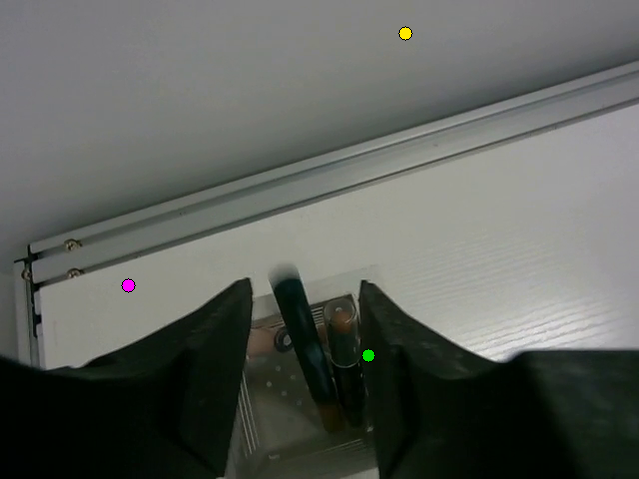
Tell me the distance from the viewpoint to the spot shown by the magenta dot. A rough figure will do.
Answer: The depth is 325 mm.
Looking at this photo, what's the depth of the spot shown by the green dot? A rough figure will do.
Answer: 118 mm, roughly.
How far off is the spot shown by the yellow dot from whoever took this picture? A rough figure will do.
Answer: Maybe 292 mm.
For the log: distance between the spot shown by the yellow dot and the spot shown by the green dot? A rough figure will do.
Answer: It comes to 262 mm.
